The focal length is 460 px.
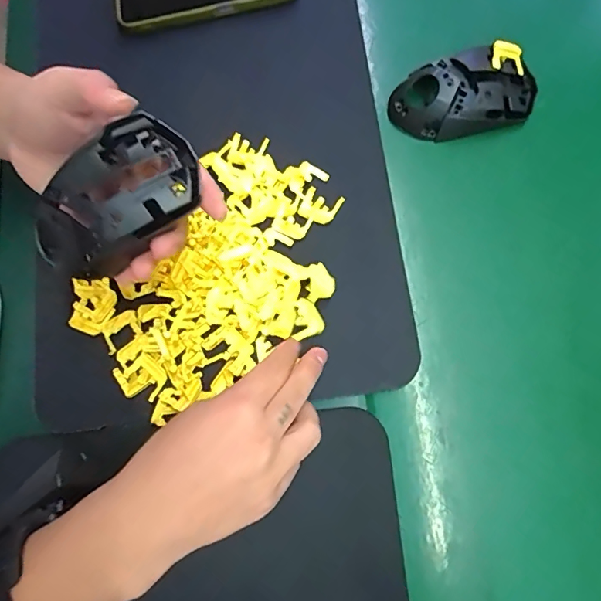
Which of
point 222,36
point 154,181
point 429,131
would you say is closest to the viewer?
point 154,181

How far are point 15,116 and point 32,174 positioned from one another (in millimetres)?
37

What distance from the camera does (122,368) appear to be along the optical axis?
0.350 meters

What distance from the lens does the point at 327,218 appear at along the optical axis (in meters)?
0.361

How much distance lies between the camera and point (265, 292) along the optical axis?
0.339 meters

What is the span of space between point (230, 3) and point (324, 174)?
184mm

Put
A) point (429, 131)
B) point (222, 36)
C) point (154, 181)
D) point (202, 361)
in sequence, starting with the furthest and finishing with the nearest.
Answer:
1. point (222, 36)
2. point (429, 131)
3. point (202, 361)
4. point (154, 181)

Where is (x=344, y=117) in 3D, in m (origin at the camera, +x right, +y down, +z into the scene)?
(0.038, -0.159, 0.401)

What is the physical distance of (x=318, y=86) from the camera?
1.357ft

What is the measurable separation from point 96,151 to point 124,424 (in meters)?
0.198

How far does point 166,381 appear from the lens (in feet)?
1.131

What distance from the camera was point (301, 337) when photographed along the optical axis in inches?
13.39

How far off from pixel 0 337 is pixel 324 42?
374mm

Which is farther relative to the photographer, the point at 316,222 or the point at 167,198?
the point at 316,222

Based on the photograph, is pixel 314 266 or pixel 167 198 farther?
pixel 314 266

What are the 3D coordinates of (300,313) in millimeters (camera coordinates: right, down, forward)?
(0, 9, 339)

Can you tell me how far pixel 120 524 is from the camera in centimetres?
24.6

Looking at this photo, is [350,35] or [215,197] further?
[350,35]

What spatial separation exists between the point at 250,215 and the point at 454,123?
18.0 cm

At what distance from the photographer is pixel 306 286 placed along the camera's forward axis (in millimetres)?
346

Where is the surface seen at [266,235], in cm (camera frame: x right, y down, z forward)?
(-2.6, -5.1, 36.0)

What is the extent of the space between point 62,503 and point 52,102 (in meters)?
0.240

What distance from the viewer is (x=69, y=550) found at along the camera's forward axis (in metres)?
0.244
